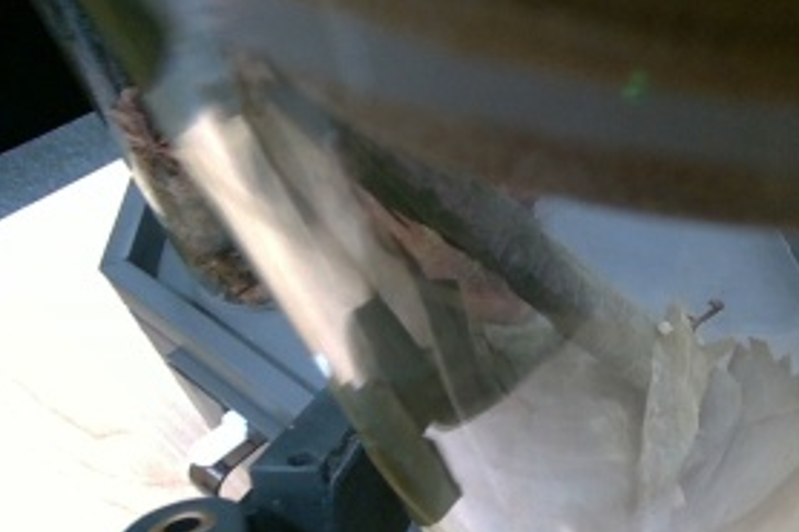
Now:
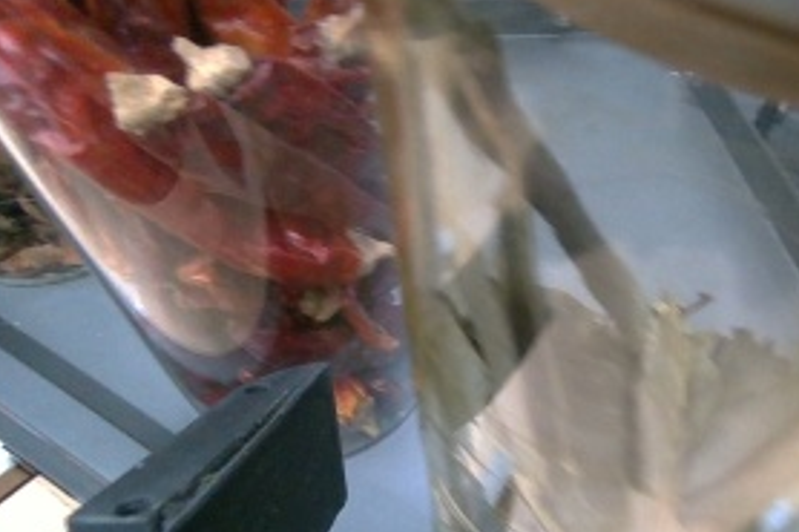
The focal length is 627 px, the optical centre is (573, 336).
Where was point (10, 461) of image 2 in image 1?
[246, 435]
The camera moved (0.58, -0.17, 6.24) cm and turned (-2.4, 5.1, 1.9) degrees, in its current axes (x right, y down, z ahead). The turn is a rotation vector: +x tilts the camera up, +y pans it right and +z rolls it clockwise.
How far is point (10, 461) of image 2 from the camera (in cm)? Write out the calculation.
Match in image 1: (246, 435)
Lens distortion: small
Corrected for the turn = (246, 435) rotated by (2.4, -5.1, -1.9) degrees = (177, 425)
Parallax in x = 177 - 10 = 167 px
Pixels from centre = 177 - 573 = -396 px
Depth = (focal length * move right - pixels from centre * move ahead) / parallax = (627 * 0.58 - (-396) * 6.24) / 167 = (363.66 - (-2471.04)) / 167 = 2834.7 / 167 = 17.0 cm
